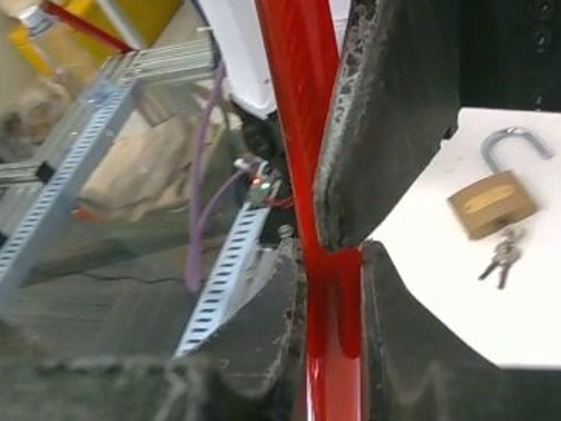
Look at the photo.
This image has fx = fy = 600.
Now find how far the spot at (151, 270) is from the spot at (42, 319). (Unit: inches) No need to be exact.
It's about 8 in.
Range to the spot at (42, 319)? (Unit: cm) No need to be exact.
The camera is 92 cm from the spot at (42, 319).
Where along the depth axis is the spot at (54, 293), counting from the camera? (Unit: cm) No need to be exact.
The spot at (54, 293) sits about 95 cm away.
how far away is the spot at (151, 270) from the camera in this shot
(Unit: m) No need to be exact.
Depth: 1.06 m.
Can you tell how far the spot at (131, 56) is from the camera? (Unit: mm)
About 1102 mm.
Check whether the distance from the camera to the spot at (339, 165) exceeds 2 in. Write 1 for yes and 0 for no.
1
